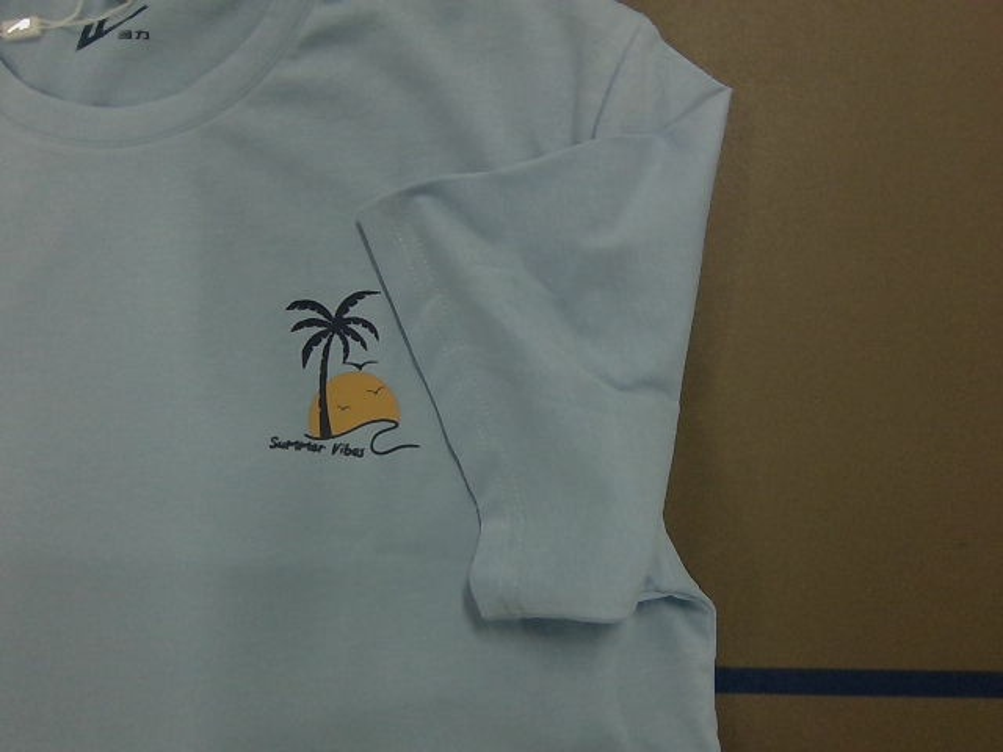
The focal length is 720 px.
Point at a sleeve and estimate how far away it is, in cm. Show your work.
Position in the image: (538, 278)
Opposite edges: (394, 307), (688, 328)
Apparent span = √((688 - 394)² + (328 - 307)²) = 295 px
True span ≈ 12.0 cm
Distance from the camera = focal length · true span / apparent span = 720 · 12.0 / 295 = 29.3 cm
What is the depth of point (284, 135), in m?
0.31
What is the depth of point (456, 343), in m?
0.29
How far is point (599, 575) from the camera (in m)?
0.27
